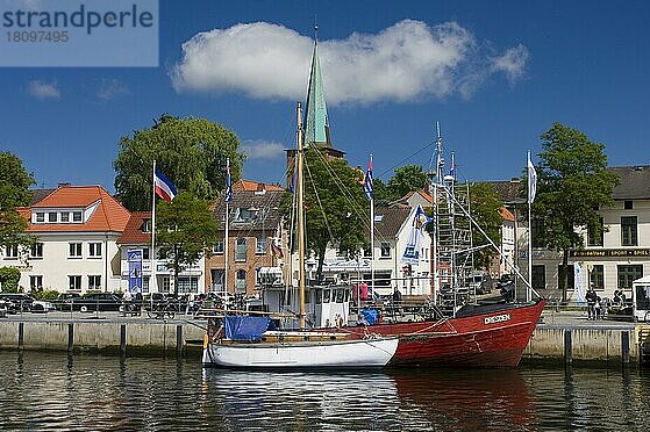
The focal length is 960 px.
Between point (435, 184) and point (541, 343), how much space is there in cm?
879

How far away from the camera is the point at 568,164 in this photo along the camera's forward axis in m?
67.8

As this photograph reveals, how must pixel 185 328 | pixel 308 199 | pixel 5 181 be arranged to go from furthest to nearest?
1. pixel 5 181
2. pixel 308 199
3. pixel 185 328

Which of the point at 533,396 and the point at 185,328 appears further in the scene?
the point at 185,328

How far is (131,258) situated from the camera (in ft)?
189

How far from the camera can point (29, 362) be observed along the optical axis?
43.0m

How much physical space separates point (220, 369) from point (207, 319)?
700 centimetres

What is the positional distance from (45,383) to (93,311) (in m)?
23.8

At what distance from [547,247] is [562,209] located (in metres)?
3.68

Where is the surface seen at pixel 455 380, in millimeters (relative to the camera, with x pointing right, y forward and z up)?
(4878, 36072, -6163)

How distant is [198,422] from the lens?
2700 cm

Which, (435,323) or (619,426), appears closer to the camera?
(619,426)

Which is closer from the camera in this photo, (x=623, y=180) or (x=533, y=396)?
(x=533, y=396)

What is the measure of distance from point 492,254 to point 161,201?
24.3 m

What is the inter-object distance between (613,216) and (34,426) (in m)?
55.1

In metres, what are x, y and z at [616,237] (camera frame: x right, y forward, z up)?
(21.81, 71.84, -1.61)

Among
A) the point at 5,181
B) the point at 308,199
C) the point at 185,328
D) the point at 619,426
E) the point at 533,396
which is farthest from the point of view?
the point at 5,181

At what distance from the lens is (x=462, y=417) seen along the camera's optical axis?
27453 mm

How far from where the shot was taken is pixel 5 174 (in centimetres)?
7300

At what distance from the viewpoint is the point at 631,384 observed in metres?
34.0

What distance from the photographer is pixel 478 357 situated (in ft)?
127

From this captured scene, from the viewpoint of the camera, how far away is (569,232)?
66.7 metres

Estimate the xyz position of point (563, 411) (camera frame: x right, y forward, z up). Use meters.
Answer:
(7.07, 28.52, -5.81)
